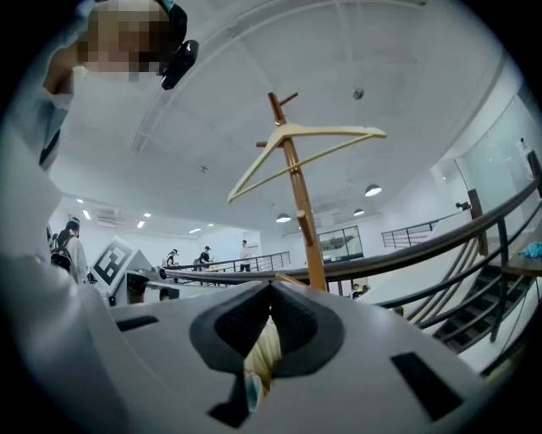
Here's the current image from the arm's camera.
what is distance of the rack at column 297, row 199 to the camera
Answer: roughly 0.29 m
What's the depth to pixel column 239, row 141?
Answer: roughly 2.65 m
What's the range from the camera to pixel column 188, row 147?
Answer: roughly 2.42 m
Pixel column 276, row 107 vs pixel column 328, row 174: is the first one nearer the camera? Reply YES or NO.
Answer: YES
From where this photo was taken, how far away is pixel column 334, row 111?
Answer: roughly 2.10 m
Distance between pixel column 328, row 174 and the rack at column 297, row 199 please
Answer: roughly 4.46 m
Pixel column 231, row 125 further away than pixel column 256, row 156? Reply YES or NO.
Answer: NO
